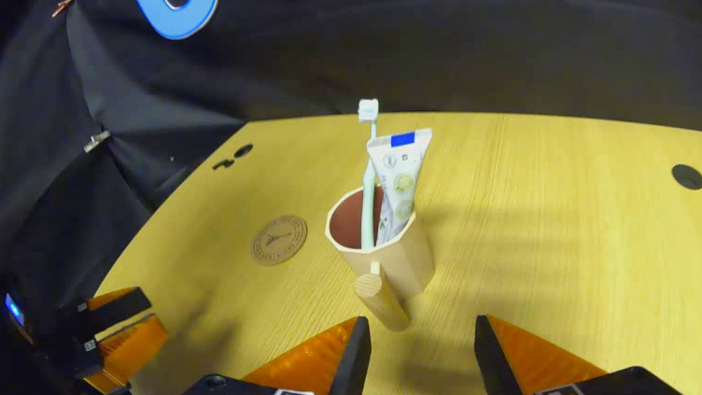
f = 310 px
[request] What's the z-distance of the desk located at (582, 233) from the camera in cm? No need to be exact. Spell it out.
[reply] twenty-three centimetres
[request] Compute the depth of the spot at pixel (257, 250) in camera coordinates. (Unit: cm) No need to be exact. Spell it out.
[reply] forty centimetres
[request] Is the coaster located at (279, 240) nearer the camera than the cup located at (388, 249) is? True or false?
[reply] false
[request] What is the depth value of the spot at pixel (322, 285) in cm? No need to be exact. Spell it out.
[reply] thirty-two centimetres
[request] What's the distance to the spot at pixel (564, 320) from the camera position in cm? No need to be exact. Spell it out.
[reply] eighteen centimetres
